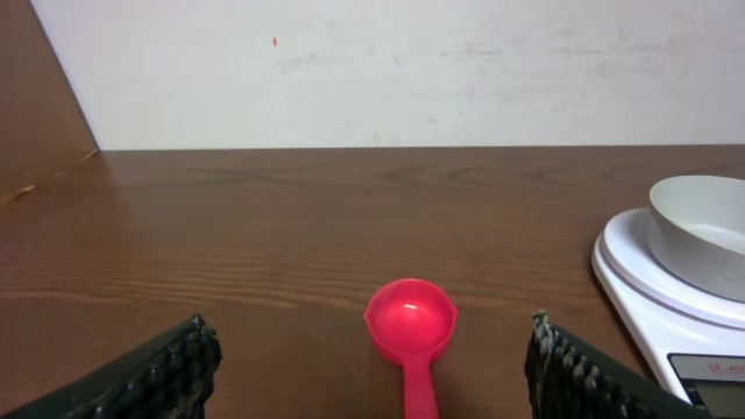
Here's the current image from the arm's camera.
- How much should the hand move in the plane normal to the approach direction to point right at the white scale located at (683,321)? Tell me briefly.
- Shift 21.8 cm to the right and 11.4 cm down.
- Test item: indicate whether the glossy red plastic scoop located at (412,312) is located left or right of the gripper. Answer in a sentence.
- Measured against the claw, the glossy red plastic scoop located at (412,312) lies right.
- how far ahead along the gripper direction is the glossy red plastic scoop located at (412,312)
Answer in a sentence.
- Along the gripper's pointing direction, the glossy red plastic scoop located at (412,312) lies ahead of the fingertips by 15.6 cm.
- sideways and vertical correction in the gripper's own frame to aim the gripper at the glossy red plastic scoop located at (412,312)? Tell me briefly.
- You'd move 2.9 cm to the right and 12.6 cm down.
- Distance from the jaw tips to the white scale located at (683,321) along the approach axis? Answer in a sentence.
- The approach depth from the fingertips to the white scale located at (683,321) is about 13.2 cm.
